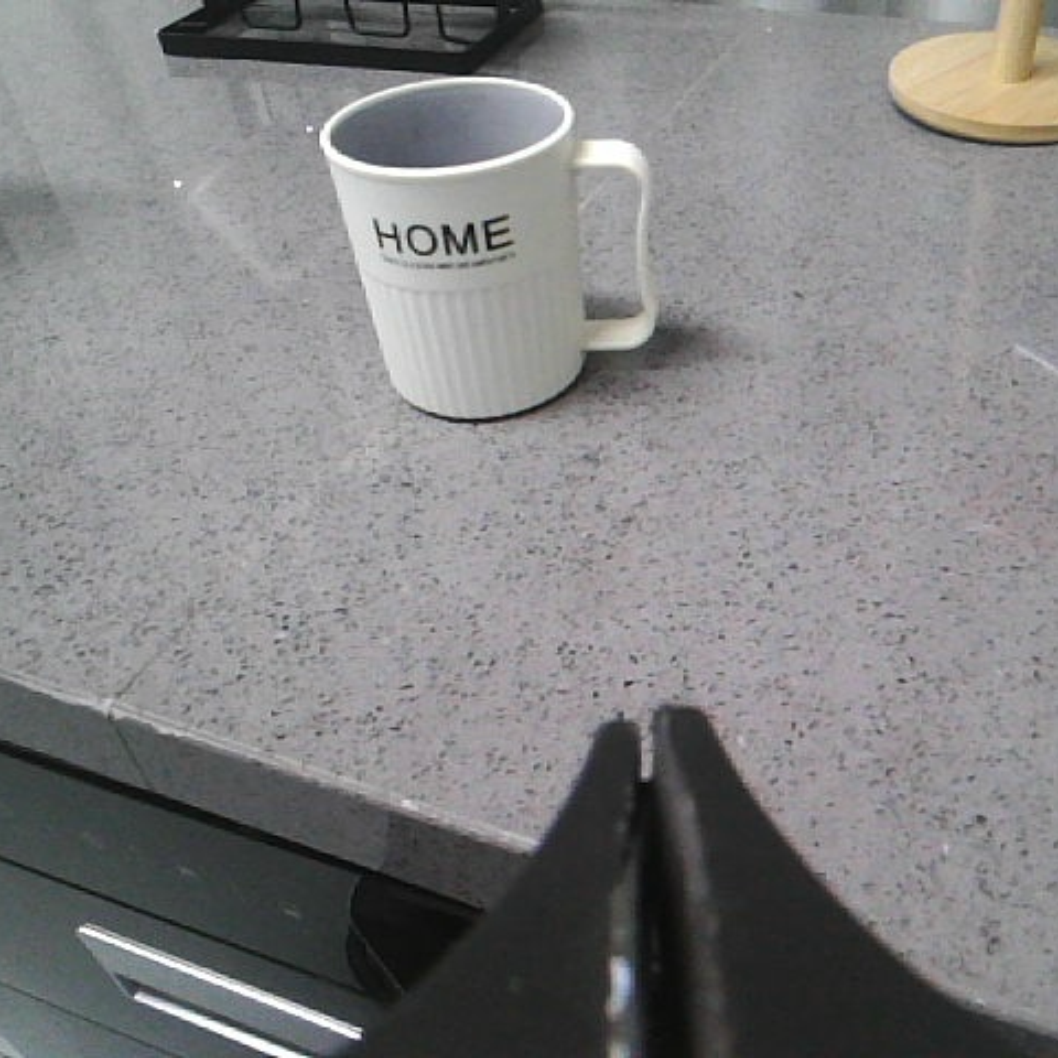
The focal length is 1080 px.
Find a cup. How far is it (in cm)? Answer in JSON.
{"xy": [455, 170], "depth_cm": 32.8}
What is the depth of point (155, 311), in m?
0.463
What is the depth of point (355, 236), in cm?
35.9
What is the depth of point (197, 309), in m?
0.463
